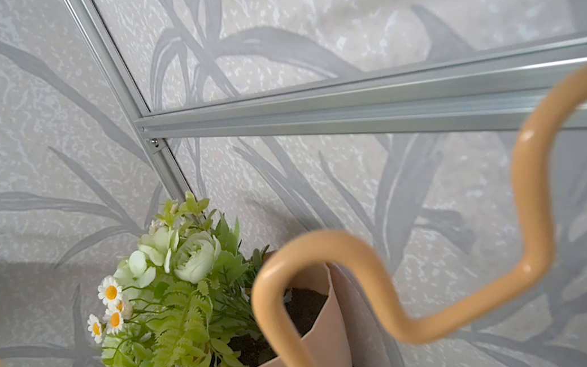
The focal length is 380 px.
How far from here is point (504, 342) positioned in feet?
1.11

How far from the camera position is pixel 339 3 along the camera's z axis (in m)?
0.29

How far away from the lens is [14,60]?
0.53m

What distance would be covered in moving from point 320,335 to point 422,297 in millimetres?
109

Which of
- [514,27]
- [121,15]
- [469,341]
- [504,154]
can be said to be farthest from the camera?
[121,15]

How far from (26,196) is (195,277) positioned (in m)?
0.40

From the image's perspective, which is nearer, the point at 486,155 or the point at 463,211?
the point at 486,155

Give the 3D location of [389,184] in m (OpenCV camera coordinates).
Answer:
(0.081, 0.003, 0.343)

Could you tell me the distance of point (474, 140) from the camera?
27.0 centimetres

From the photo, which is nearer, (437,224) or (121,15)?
(437,224)

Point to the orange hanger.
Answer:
[384,303]

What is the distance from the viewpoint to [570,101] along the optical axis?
0.264 feet

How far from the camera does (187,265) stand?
335mm

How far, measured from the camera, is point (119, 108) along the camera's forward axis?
24.77 inches

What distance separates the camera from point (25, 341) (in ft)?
1.83

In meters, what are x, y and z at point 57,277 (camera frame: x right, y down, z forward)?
(-0.394, 0.146, 0.584)

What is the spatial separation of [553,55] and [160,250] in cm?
30.3

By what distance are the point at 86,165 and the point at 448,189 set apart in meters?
0.55
